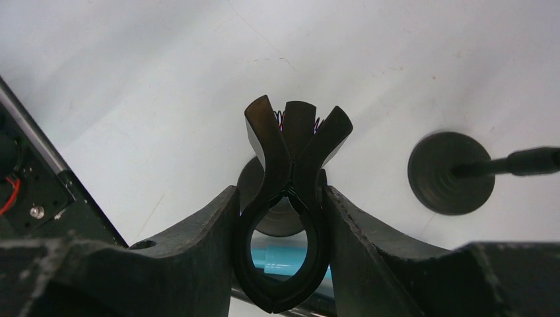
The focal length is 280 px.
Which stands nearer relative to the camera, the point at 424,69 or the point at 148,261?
the point at 148,261

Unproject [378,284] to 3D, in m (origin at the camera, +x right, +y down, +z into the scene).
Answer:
(0.021, 0.027, 0.060)

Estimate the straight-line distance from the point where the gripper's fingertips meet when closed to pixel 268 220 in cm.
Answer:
20.1

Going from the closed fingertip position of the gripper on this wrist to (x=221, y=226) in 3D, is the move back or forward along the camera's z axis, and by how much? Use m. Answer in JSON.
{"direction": "back", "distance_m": 0.051}

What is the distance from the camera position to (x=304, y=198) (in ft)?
0.415

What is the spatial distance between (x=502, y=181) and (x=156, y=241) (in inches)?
17.45

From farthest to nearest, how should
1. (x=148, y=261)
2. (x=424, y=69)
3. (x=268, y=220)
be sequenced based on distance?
(x=424, y=69)
(x=268, y=220)
(x=148, y=261)

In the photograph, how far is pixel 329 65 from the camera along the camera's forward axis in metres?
0.390

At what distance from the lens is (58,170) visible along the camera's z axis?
35.8cm

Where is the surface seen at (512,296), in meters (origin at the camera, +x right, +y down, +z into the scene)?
(0.025, 0.015, 0.031)

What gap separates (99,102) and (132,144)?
74 millimetres

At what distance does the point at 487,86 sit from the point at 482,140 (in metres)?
0.078

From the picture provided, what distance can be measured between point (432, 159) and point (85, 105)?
458 mm

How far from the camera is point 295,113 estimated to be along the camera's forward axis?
145 millimetres

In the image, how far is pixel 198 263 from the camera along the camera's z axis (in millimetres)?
70

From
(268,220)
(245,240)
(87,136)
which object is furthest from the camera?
(87,136)

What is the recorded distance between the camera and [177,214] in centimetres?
35.6

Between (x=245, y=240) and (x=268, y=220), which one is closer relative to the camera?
(x=245, y=240)

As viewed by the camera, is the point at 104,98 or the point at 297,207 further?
the point at 104,98

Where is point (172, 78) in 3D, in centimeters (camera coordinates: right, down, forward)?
(-14.9, -11.0, 38.1)

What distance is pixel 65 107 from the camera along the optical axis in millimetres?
371

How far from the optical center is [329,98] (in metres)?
0.383

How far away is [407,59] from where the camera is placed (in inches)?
15.56

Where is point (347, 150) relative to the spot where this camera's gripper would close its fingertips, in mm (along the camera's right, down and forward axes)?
(87, -30, 225)

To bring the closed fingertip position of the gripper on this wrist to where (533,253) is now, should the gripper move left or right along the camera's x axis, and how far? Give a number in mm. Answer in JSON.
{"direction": "right", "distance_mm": 30}

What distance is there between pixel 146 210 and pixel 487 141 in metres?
0.459

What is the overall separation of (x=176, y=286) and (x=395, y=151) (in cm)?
36.3
